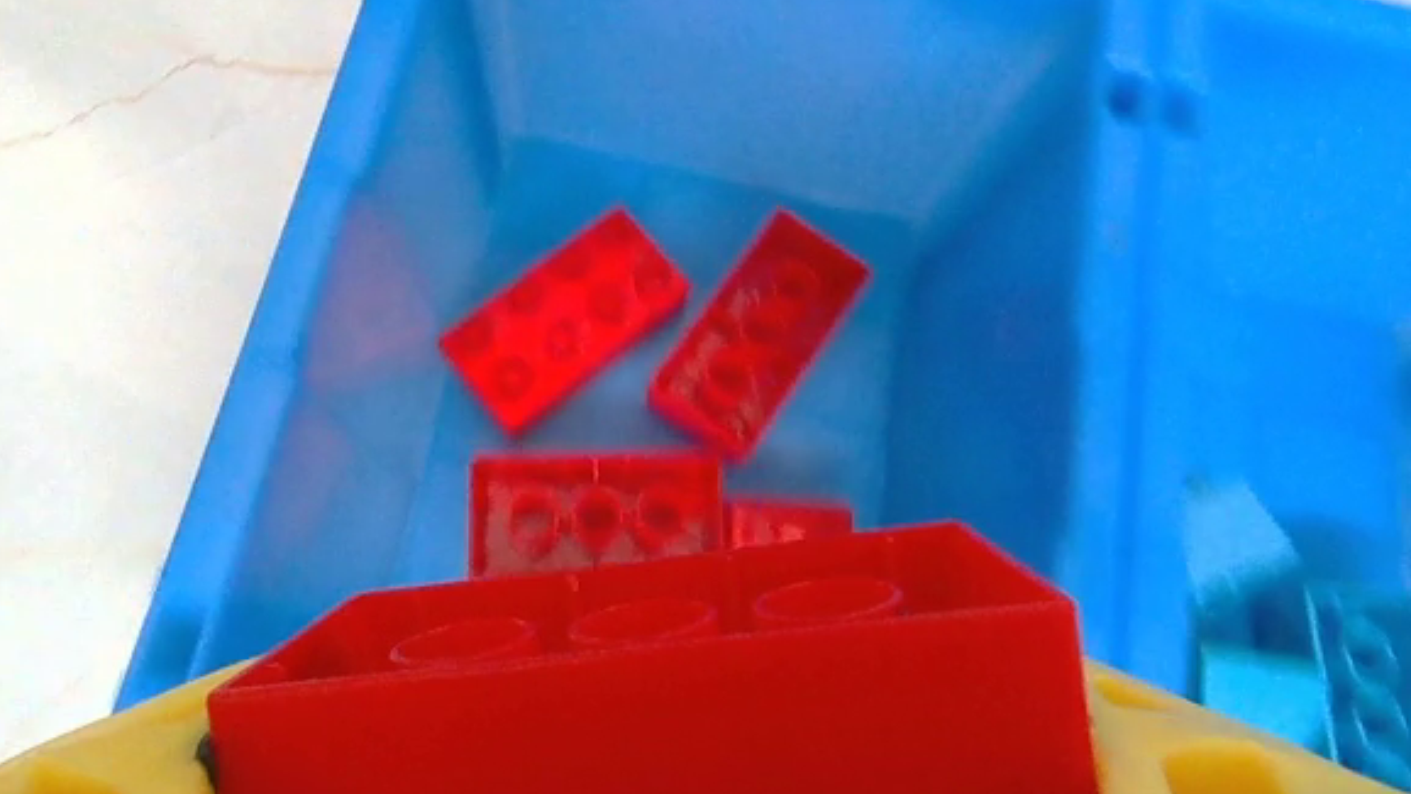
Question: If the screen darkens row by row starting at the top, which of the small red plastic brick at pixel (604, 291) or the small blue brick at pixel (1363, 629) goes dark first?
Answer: The small red plastic brick

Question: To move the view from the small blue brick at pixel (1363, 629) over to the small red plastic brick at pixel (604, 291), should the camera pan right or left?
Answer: Left

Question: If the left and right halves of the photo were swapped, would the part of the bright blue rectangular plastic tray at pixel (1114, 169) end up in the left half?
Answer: Yes

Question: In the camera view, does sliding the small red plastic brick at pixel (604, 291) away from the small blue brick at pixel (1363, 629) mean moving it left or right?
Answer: Left

